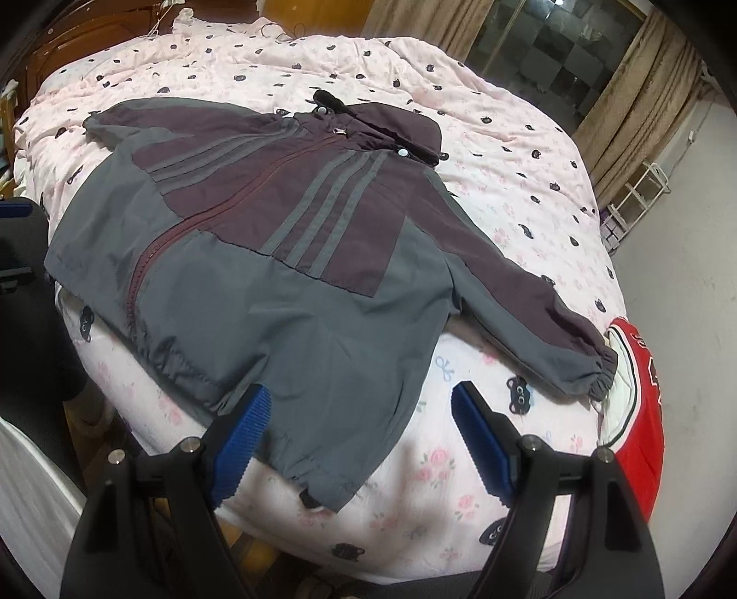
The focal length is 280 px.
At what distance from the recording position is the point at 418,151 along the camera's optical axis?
1.133 ft

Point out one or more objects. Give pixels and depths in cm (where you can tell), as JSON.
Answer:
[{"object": "jacket", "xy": [258, 277], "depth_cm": 16.5}, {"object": "white rack", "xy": [640, 194]}, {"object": "pink quilt", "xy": [484, 152], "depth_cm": 52.7}, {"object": "red jersey", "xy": [640, 415]}]

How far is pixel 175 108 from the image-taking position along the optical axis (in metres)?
0.26

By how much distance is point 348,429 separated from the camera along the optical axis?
0.509 ft

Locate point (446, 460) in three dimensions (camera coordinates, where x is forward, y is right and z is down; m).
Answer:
(0.162, 0.057, 0.100)

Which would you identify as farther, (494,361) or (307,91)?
(307,91)

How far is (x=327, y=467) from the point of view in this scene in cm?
14.6

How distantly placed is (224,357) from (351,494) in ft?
0.37

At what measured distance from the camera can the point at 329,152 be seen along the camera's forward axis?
28.2cm

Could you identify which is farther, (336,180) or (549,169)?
(549,169)

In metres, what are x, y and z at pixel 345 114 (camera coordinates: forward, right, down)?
(0.354, -0.023, -0.294)

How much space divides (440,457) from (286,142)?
1.096ft

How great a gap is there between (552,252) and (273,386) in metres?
0.43

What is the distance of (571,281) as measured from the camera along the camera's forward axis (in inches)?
13.31

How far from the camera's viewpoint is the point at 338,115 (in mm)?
347

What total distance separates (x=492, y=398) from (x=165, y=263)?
0.801 feet

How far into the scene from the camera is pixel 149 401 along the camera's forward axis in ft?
0.55
